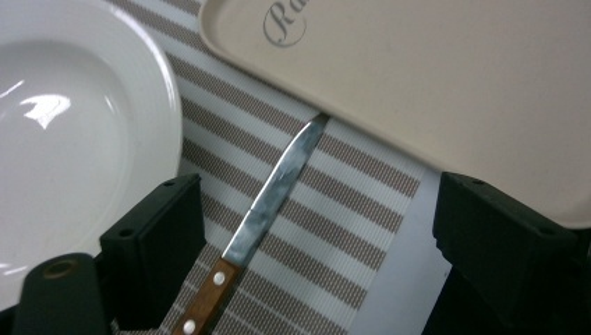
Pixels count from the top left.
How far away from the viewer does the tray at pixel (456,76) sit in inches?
7.4 inches
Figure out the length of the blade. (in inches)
4.0 inches
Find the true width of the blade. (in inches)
0.6 inches
